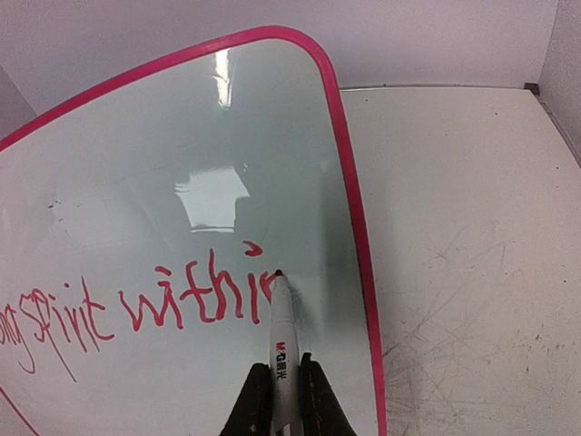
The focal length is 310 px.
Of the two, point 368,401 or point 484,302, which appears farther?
point 484,302

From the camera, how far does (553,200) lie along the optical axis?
0.29 m

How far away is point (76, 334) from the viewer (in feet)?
0.53

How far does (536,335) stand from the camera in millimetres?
217

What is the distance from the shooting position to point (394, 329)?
0.864 ft

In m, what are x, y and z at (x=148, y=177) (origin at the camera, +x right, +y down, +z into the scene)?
(-0.062, -0.019, 0.134)

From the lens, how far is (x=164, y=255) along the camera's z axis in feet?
0.47

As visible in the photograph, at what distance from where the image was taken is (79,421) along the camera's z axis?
19.0 centimetres

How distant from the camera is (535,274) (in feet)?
0.82

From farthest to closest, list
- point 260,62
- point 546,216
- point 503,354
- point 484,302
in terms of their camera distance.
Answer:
1. point 546,216
2. point 484,302
3. point 503,354
4. point 260,62

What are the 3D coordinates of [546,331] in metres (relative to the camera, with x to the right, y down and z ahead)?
(0.254, 0.110, 0.215)

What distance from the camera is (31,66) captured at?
0.50 m

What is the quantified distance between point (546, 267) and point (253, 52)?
1.123 feet

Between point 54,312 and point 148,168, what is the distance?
0.12 m

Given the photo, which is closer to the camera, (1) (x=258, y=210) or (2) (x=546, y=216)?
(1) (x=258, y=210)

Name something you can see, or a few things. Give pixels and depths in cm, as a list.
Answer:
- white red-tipped marker (280, 313): 11.8 cm

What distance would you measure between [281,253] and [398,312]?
0.603ft

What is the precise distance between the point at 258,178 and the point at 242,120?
2.6cm
